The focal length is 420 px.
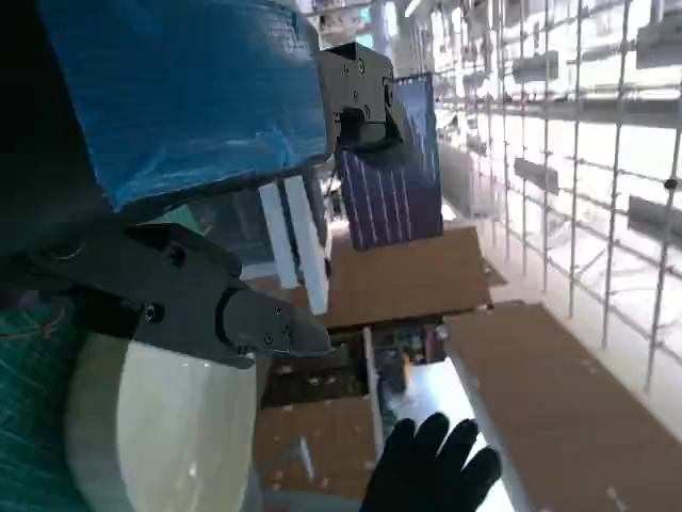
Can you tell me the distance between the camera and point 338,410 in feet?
8.261

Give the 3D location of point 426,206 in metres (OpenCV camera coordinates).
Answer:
(0.326, -0.196, 1.566)

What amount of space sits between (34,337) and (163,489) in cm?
17.6

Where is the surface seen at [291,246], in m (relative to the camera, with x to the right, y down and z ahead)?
(-0.176, -0.043, 1.531)

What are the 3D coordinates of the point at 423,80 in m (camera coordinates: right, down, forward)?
(0.293, -0.621, 1.452)

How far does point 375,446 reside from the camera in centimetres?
221.8

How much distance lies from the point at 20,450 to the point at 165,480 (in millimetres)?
151

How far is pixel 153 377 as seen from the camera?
36.1cm

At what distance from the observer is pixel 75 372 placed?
27.2 cm

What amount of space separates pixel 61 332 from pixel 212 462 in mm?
215

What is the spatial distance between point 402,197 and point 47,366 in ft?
4.650

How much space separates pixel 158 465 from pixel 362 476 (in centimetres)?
194.0

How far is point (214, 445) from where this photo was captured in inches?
16.60

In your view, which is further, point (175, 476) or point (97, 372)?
point (175, 476)

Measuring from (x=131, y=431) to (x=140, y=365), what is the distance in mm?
53

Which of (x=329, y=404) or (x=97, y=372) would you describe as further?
(x=329, y=404)

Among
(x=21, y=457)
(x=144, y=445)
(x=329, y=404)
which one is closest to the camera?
(x=21, y=457)

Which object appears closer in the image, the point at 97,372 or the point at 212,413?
the point at 97,372

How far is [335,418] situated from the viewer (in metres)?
2.449

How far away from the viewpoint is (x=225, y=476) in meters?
0.399

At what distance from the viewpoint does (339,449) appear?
2.215 metres

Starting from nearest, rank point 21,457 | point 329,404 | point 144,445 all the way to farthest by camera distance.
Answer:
point 21,457
point 144,445
point 329,404

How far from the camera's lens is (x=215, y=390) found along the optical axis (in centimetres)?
45.0
